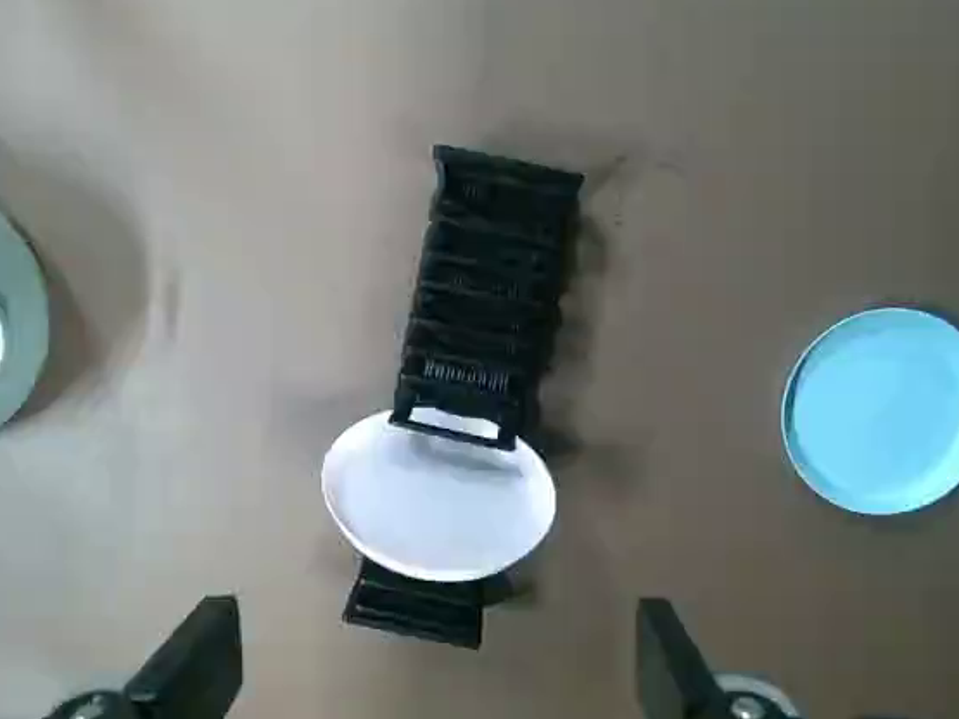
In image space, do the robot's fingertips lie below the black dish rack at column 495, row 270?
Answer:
yes
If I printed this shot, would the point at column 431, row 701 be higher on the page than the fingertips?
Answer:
no
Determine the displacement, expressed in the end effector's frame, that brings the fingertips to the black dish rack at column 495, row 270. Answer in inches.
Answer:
0.8 to the right / 3.5 up / 16.8 forward
